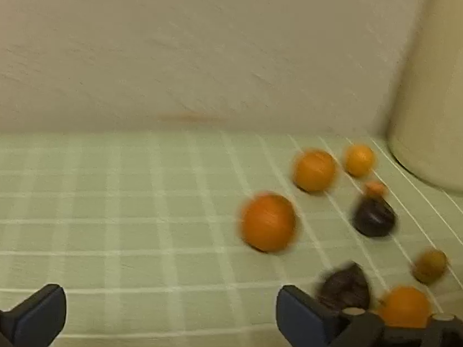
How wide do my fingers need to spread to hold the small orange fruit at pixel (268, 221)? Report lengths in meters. Approximately 0.038m.
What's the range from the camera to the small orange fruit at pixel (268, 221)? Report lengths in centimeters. Approximately 26.5cm.
